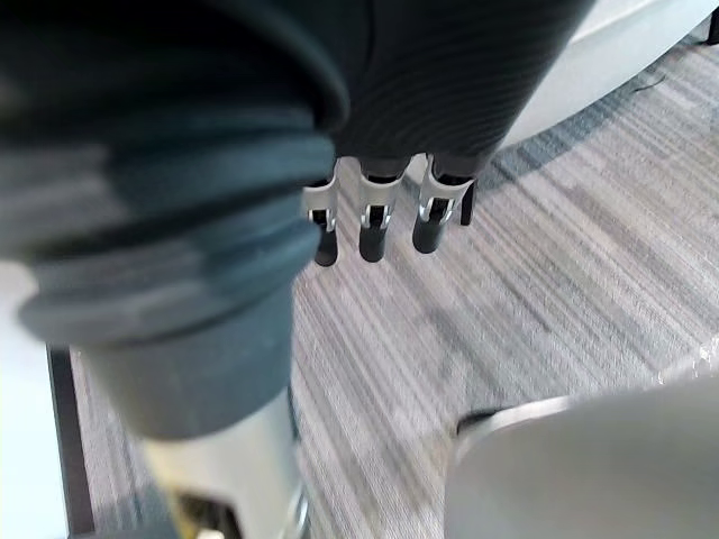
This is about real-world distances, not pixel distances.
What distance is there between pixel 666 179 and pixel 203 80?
773 mm

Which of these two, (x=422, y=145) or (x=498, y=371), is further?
(x=498, y=371)

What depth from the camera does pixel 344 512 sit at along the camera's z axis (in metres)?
0.53

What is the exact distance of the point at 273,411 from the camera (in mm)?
65

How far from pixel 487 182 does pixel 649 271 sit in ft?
0.97

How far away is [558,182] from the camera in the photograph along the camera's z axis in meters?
0.61

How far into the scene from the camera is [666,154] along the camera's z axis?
579mm

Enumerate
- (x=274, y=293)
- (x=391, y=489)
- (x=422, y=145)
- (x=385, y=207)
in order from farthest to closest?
1. (x=391, y=489)
2. (x=385, y=207)
3. (x=422, y=145)
4. (x=274, y=293)

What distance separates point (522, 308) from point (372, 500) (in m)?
0.39

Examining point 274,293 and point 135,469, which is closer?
point 274,293

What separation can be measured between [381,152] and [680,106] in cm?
83.7

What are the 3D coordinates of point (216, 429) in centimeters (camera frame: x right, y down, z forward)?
(-2.3, 2.5, 5.9)

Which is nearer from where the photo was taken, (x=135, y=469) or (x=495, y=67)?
(x=495, y=67)

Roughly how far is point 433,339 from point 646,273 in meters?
0.34

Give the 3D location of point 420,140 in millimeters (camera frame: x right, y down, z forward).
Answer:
(17, -34, 80)

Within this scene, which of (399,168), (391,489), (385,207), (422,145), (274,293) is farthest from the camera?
(391,489)

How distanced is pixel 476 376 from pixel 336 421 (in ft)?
0.80

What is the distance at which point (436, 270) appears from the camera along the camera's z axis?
2.036 feet

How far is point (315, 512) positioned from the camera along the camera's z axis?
54.0 centimetres

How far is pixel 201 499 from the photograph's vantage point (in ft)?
0.20

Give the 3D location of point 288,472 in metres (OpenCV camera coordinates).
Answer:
(-0.013, 0.040, 0.073)

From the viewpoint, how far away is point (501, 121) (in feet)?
0.26

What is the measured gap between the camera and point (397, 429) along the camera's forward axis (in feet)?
1.80
